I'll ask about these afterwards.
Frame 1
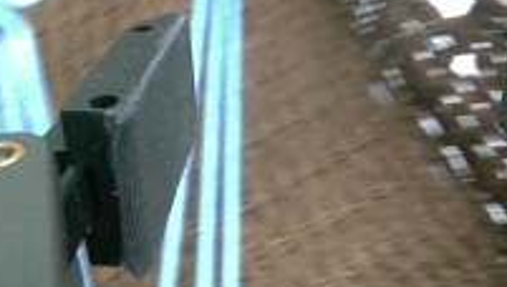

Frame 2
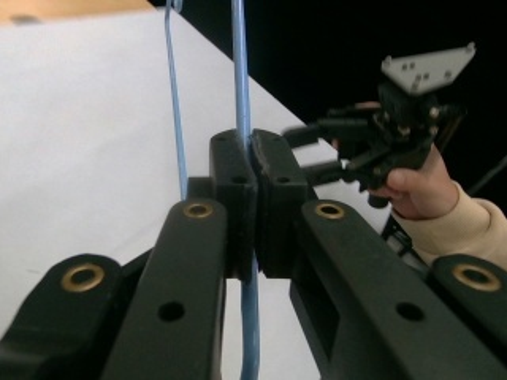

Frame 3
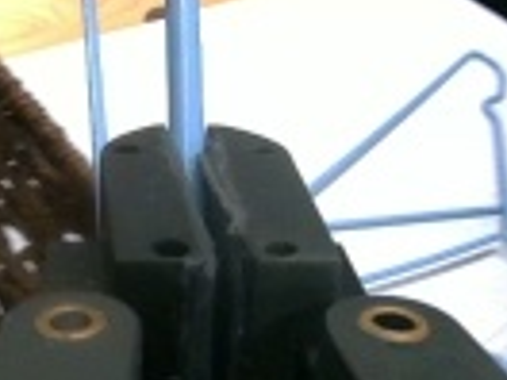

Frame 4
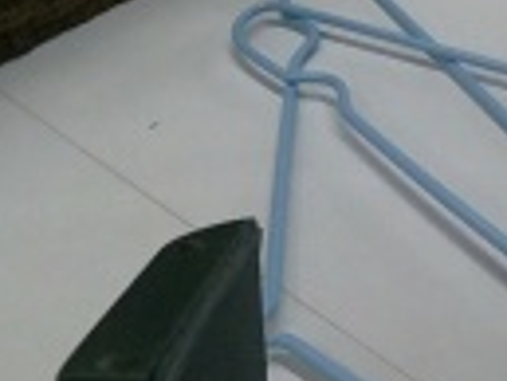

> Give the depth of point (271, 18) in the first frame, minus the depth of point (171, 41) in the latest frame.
-6.7 cm
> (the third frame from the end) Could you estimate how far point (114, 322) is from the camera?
5.8 cm
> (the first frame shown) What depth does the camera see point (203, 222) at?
24.4 cm
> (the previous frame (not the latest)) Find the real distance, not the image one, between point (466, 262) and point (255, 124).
14.5 cm
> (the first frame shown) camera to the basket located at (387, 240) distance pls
25.0 cm
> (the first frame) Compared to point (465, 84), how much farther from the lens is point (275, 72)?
4.9 cm
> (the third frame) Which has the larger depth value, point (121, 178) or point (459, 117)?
point (459, 117)
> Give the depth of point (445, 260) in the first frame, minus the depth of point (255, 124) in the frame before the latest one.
-26.8 cm
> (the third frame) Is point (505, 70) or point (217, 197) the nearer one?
point (217, 197)
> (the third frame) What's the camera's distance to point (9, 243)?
31.0 cm
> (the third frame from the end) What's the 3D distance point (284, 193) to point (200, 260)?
3.2 cm
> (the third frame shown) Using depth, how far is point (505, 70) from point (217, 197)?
59.5 cm
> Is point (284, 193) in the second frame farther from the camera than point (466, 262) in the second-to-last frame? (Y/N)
N
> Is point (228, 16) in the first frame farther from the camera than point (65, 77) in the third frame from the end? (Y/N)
N
